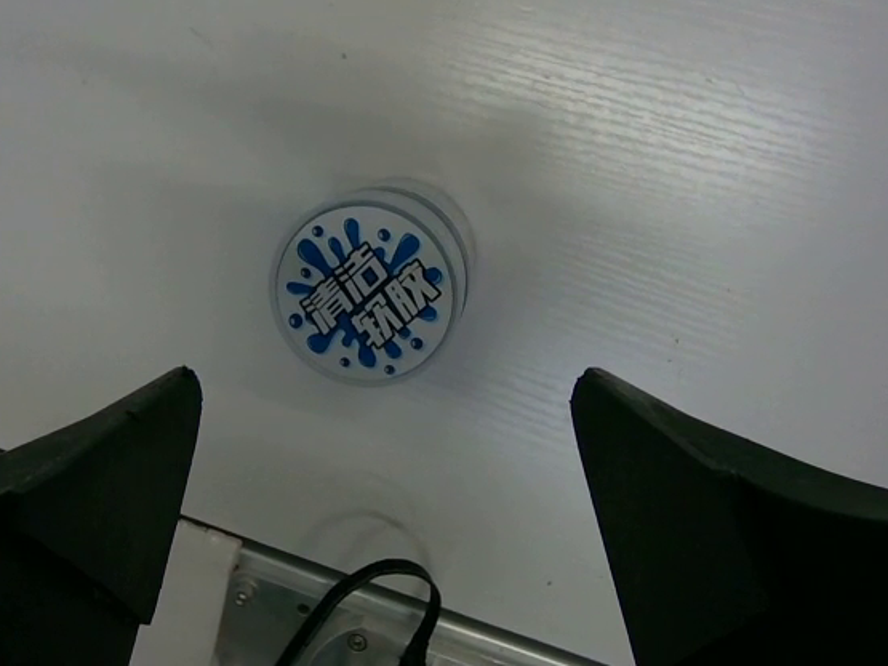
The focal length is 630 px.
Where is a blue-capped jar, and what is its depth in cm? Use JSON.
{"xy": [373, 269], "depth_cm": 19.9}
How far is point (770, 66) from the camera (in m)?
0.225
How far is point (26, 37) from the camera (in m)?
0.273
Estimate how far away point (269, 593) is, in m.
0.311
